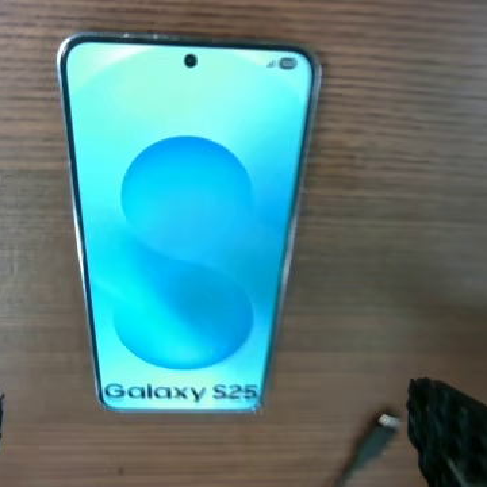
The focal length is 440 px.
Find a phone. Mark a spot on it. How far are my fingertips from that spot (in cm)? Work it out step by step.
Where the fingertips would meet: pixel (209, 400), depth: about 9.5 cm
Phone: pixel (190, 108), depth: about 12.5 cm
Ahead = object depth - fingertip depth = 12.5 - 9.5 = 3.0 cm
Right of the fingertips: about -0.6 cm
Down from the fingertips: about -7.2 cm
Distance = sqrt(ahead^2 + right^2 + down^2) = sqrt(3.0^2 + (-0.6)^2 + (-7.2)^2) = 7.8 cm
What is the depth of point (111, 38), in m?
0.118
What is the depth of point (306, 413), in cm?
20.6
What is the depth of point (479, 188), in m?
0.152
